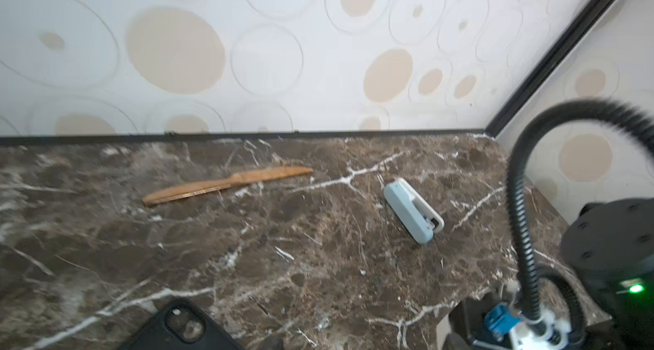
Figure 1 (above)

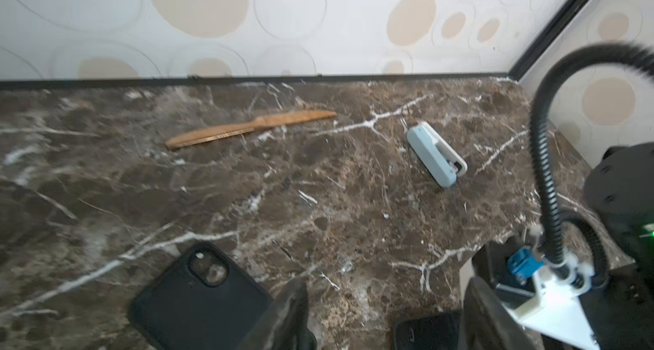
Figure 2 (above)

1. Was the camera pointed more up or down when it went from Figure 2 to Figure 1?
up
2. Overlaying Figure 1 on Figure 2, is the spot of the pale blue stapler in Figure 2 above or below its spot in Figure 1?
above
